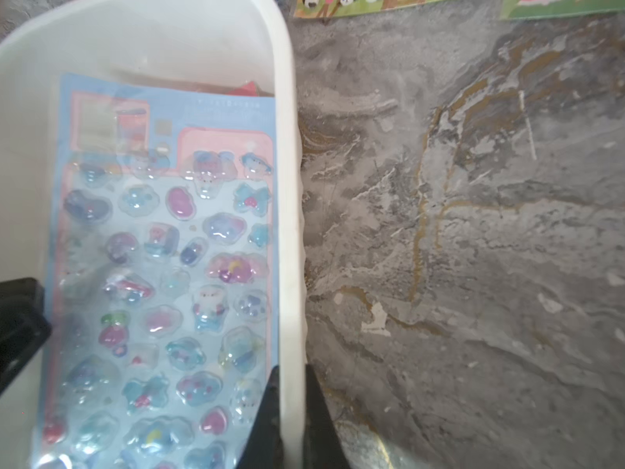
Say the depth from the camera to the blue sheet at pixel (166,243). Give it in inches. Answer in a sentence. The depth of the blue sheet at pixel (166,243) is 4.4 inches.
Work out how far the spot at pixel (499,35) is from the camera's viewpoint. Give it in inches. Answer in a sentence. Measured from the camera, the spot at pixel (499,35) is 4.6 inches away.
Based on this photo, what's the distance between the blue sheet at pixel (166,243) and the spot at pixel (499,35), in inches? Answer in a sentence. The actual distance between the blue sheet at pixel (166,243) and the spot at pixel (499,35) is close to 6.5 inches.
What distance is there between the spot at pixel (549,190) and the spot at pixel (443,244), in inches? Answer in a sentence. The Euclidean distance from the spot at pixel (549,190) to the spot at pixel (443,244) measures 1.6 inches.
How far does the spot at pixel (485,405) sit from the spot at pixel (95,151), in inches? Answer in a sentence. The direct distance between the spot at pixel (95,151) and the spot at pixel (485,405) works out to 7.4 inches.
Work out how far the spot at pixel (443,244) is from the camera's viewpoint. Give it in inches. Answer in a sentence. From where the picture was taken, the spot at pixel (443,244) is about 4.5 inches away.
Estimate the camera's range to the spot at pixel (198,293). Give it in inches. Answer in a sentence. The distance between the camera and the spot at pixel (198,293) comes out to 4.6 inches.
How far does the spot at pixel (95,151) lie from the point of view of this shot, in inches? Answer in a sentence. By my estimate, the spot at pixel (95,151) is 4.4 inches from the camera.
